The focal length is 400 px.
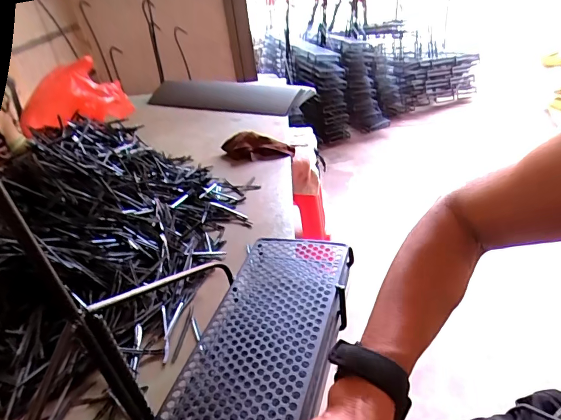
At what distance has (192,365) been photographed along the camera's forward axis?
0.44 meters

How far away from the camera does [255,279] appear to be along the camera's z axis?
1.779 ft

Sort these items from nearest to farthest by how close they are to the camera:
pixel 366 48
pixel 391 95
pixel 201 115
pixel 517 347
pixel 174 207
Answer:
pixel 174 207, pixel 517 347, pixel 201 115, pixel 366 48, pixel 391 95

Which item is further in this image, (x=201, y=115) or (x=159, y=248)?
(x=201, y=115)

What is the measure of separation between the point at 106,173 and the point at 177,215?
0.485 feet

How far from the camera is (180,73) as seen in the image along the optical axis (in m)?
1.83

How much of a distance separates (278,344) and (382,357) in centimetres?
16.7

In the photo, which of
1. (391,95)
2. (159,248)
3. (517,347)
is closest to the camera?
(159,248)

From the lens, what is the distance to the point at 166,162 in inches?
37.21

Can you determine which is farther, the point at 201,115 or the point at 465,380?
the point at 201,115

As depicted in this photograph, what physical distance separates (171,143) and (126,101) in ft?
0.82

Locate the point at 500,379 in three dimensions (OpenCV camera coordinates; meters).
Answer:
(0.564, 0.434, 1.031)

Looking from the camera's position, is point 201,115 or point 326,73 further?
point 326,73

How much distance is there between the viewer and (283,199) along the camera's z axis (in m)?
0.87

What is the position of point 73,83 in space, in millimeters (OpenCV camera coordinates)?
(-589, -361, 1146)

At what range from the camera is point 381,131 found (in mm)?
2181

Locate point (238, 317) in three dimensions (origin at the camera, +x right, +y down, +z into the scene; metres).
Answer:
(-0.052, 0.133, 0.497)

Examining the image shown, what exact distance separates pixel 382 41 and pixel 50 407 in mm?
2260

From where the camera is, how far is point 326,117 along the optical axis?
1984 millimetres

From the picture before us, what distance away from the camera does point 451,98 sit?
2.46 metres

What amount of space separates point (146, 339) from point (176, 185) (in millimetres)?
372

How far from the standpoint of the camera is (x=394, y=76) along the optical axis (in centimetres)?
221.0

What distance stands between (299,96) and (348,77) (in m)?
0.72
